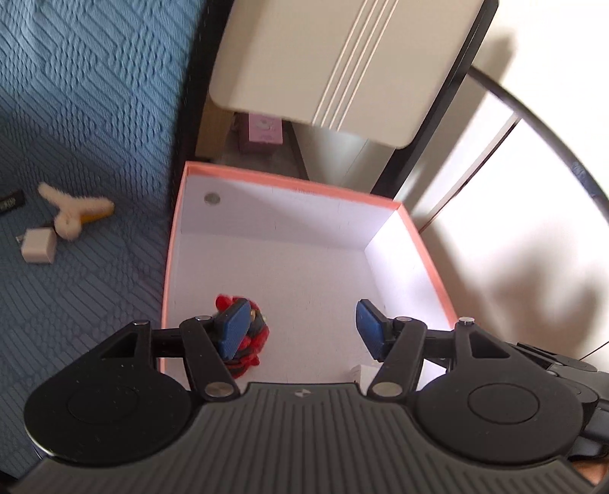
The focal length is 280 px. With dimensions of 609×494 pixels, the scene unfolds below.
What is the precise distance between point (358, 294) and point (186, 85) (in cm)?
35.3

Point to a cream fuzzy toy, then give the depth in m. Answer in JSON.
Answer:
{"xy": [74, 212], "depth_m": 0.263}

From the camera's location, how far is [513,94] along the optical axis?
0.346 meters

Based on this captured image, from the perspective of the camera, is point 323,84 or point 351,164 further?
point 351,164

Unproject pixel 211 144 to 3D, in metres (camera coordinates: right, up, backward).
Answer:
(-0.337, 0.347, -0.980)

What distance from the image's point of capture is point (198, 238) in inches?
14.42

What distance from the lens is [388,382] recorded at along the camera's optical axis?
6.3cm

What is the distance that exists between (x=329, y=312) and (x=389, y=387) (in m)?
0.318

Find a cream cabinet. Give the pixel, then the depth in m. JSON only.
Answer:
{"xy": [335, 57], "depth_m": 0.268}

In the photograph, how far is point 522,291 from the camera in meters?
0.332

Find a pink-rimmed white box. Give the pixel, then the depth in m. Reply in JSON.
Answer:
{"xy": [289, 186], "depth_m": 0.339}

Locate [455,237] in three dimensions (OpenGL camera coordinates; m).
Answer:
(0.270, 0.001, -0.458)

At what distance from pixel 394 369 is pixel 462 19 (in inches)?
16.40

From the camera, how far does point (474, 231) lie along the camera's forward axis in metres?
0.422

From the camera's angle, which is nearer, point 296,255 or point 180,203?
point 180,203

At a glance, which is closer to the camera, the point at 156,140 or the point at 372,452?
the point at 372,452

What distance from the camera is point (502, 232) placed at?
37.0 cm

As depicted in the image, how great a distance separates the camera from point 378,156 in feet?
2.262

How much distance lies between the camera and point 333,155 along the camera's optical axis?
3.035 feet

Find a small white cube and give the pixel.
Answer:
[36,247]

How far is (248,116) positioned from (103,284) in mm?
1004

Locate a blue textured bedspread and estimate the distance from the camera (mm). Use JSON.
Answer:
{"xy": [76, 113], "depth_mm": 226}
